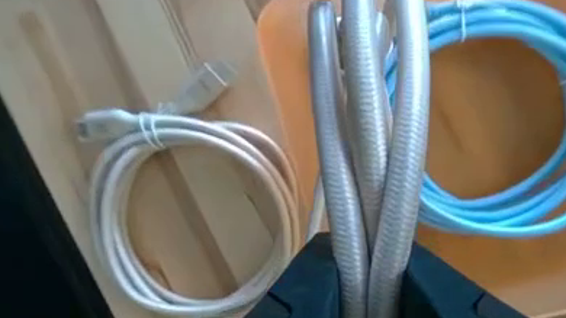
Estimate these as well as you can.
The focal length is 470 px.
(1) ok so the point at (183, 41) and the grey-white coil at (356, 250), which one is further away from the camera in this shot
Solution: It would be the point at (183, 41).
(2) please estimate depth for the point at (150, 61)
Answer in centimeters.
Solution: Roughly 32 cm.
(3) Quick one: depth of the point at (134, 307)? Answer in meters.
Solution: Maybe 0.34 m.
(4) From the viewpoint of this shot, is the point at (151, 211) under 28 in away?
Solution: yep
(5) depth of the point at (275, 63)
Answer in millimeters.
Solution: Depth: 302 mm.
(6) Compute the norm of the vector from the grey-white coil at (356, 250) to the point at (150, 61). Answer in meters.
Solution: Best guess: 0.27 m.
